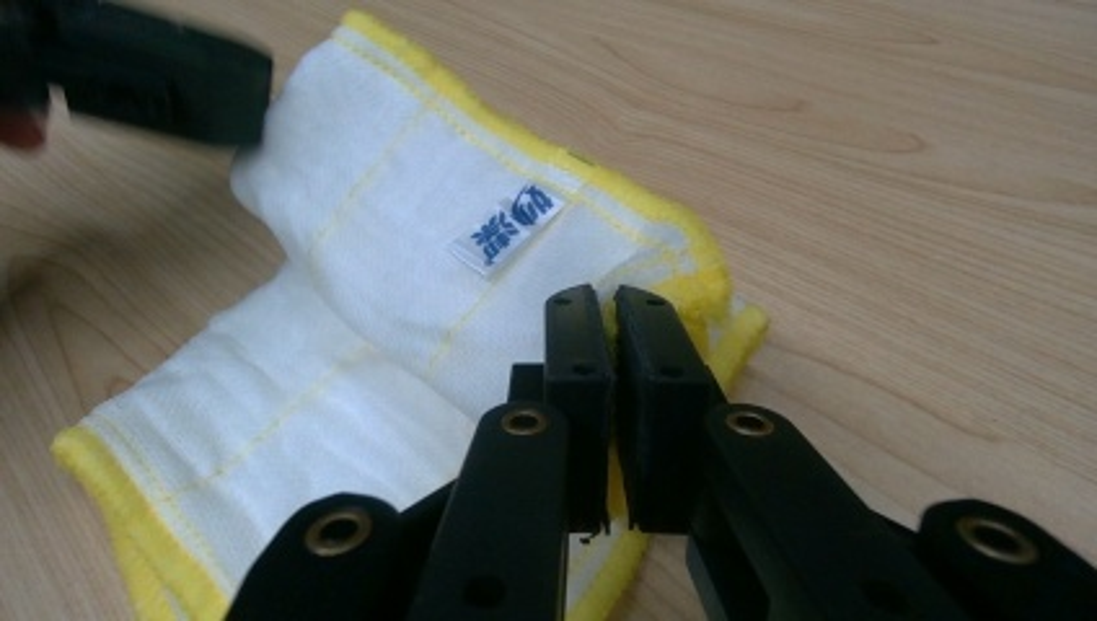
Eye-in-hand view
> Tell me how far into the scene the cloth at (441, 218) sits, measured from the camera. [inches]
approximately 4.7 in
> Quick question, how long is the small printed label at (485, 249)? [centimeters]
approximately 2.1 cm
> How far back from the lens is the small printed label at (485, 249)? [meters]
approximately 0.111 m
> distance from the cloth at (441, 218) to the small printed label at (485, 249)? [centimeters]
approximately 1.5 cm
